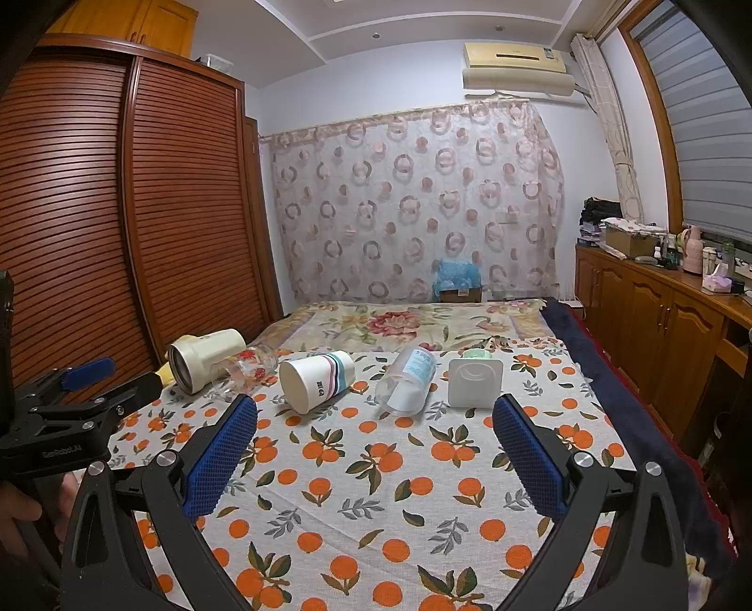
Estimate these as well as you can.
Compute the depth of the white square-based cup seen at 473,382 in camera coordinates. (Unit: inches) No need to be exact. It's 12 in away.
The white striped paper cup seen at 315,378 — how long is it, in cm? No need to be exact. I'd put the white striped paper cup seen at 315,378 at 10 cm.
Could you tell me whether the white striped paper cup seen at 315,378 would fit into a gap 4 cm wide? No
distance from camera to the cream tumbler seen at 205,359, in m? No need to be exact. Roughly 0.41 m.
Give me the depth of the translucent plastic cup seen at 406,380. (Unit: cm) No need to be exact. Approximately 31 cm.
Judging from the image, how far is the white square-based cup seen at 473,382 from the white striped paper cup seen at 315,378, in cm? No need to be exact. I get 18 cm.
